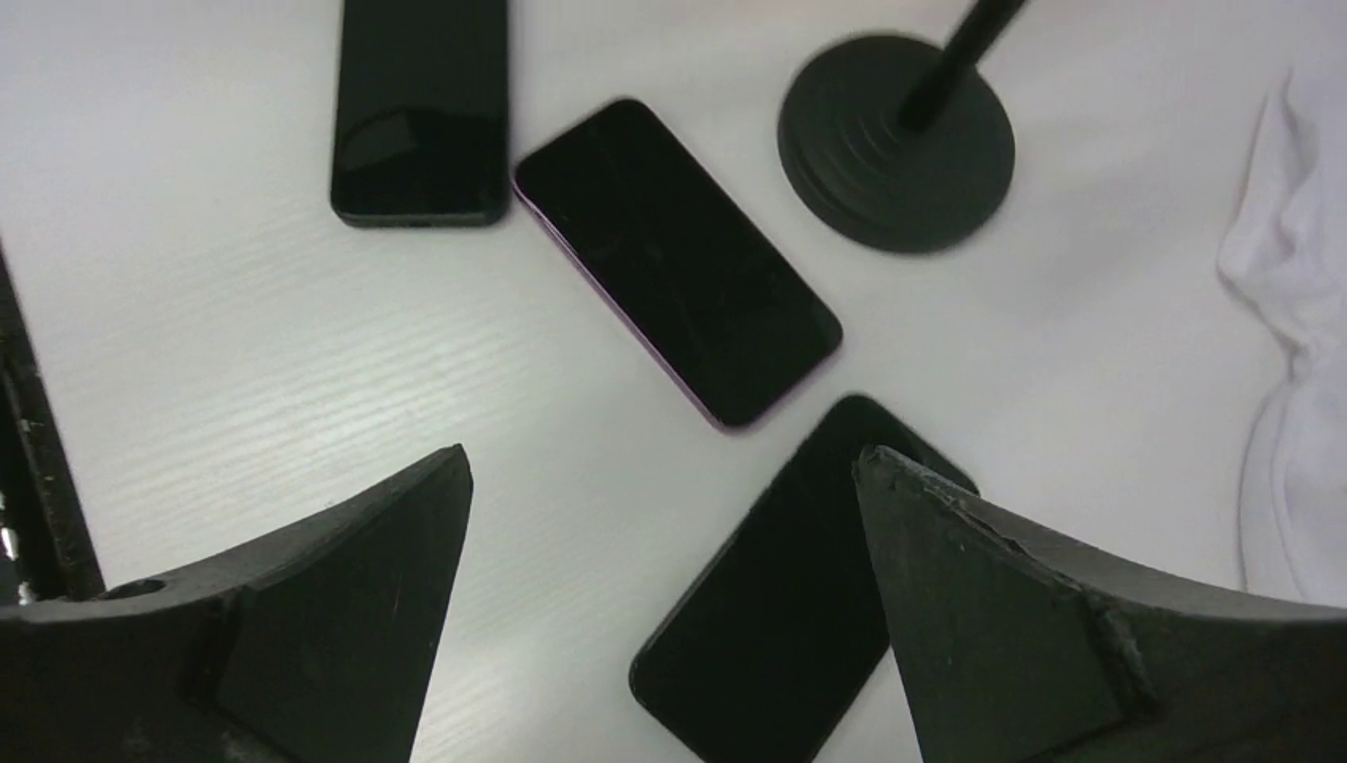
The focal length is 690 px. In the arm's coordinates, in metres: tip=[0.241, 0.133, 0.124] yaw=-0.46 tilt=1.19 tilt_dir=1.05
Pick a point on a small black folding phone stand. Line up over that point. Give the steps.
Small black folding phone stand: at (895, 135)
Where the gripper would land: (618, 516)
Offset right in the image ≈ 0.117 m
Offset up in the image ≈ 0.166 m
Image right, in the arm's axes = (cos(yaw), sin(yaw)) = (cos(-0.46), sin(-0.46)) = (0.896, -0.444)
Image up, in the arm's axes = (-sin(yaw), cos(yaw)) = (0.444, 0.896)
Move = offset right · image right + offset up · image up = 0.117 · (0.896, -0.444) + 0.166 · (0.444, 0.896) = (0.179, 0.097) m
New position = tip + move = (0.241, 0.133) + (0.179, 0.097) = (0.420, 0.230) m
Distance to move = √(0.179² + 0.097²) = 0.204 m
Already lined up (within 0.02 m)? 0.204 ≥ 0.02, so no
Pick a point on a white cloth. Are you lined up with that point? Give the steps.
White cloth: at (1284, 253)
Where the gripper would land: (618, 516)
Offset right in the image ≈ 0.313 m
Offset up in the image ≈ 0.127 m
Image right, in the arm's axes = (cos(yaw), sin(yaw)) = (cos(-0.46), sin(-0.46)) = (0.896, -0.444)
Image up, in the arm's axes = (-sin(yaw), cos(yaw)) = (0.444, 0.896)
Move = offset right · image right + offset up · image up = 0.313 · (0.896, -0.444) + 0.127 · (0.444, 0.896) = (0.337, -0.025) m
New position = tip + move = (0.241, 0.133) + (0.337, -0.025) = (0.578, 0.108) m
Distance to move = √(0.337² + (-0.025)²) = 0.338 m
Lined up (within 0.02 m)? 0.338 ≥ 0.02, so no
